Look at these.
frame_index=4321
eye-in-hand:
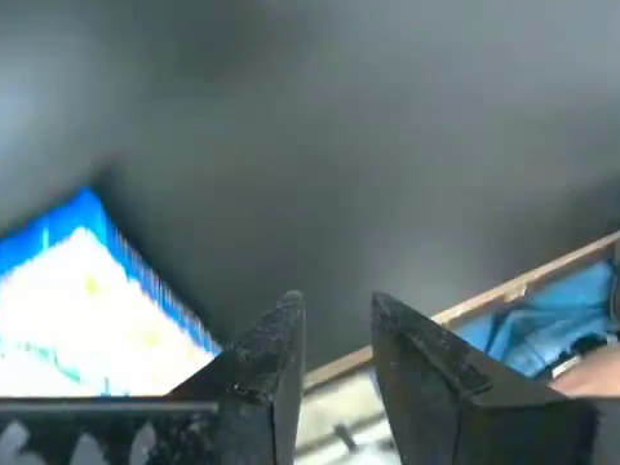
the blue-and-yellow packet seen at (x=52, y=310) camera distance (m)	0.179
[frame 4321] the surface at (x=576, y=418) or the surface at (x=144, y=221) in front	surface at (x=576, y=418)
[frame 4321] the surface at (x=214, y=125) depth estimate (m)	0.184
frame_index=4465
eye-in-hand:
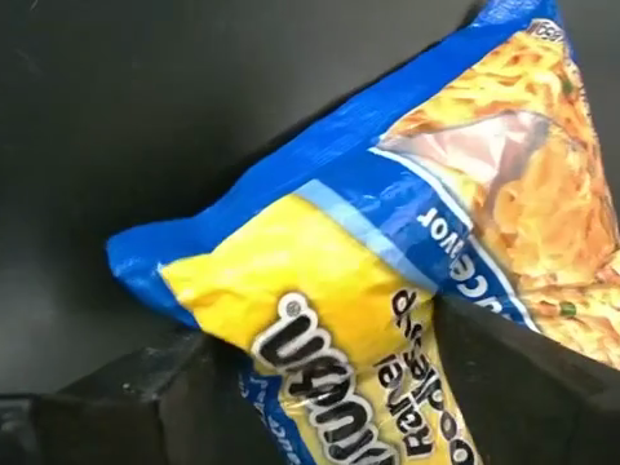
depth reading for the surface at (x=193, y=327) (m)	0.082
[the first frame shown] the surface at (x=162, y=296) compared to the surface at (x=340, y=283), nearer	surface at (x=162, y=296)
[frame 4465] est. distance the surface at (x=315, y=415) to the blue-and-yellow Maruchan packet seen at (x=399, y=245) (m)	0.041
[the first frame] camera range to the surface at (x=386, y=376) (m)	0.091
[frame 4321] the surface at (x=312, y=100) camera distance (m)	0.189
